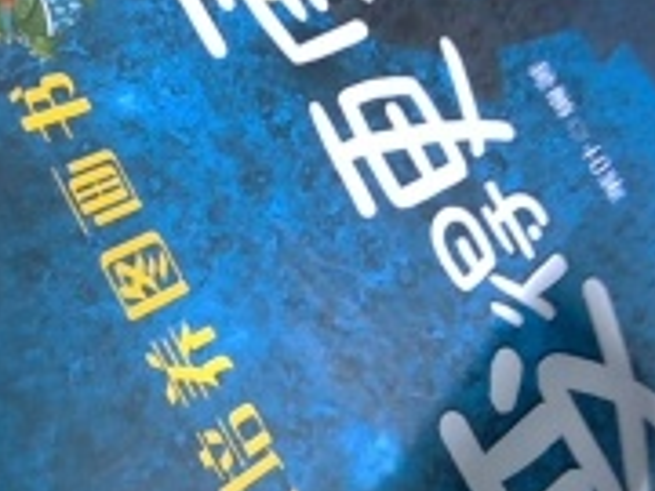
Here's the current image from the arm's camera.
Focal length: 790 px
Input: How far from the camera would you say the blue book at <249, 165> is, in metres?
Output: ~0.079 m.
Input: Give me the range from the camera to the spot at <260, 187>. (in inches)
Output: ~3.1 in.
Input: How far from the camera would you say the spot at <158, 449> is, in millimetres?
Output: ~67 mm.
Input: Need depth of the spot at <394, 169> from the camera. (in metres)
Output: ~0.088 m.
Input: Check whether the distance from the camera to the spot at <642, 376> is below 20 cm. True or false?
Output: True.
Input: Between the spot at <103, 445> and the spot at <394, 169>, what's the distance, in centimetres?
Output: ~4.2 cm.
